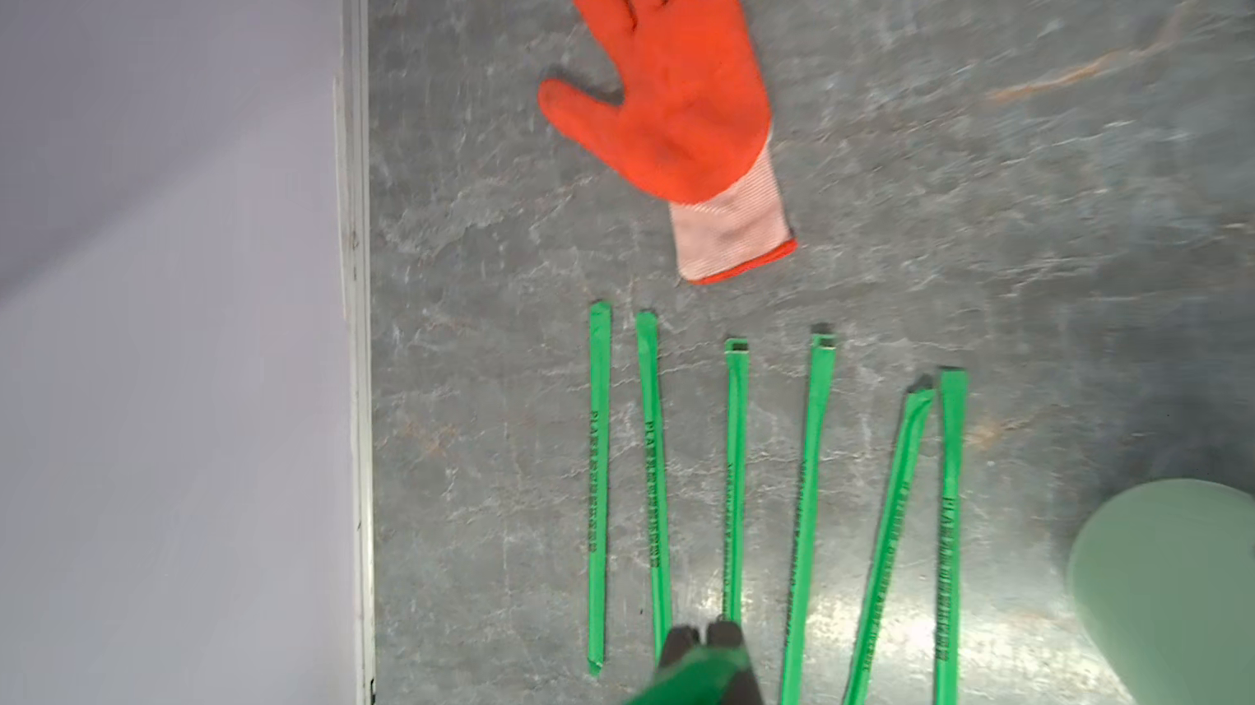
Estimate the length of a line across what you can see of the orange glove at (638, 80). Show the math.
True size ≈ 13.0 cm
Edge pixels: (542, 108), (752, 49)
Apparent size = √((752 - 542)² + (108 - 49)²) = 218 px
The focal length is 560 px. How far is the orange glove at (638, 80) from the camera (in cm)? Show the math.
Depth = focal length × true size / apparent size = 560 × 13.0 / 218 = 33.4 cm
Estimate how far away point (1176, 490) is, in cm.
27.4
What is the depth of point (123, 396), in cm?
32.6
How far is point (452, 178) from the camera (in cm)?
37.9
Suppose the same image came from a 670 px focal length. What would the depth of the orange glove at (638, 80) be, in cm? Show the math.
Depth = focal length × true size / apparent size = 670 × 13.0 / 218 = 40.0 cm
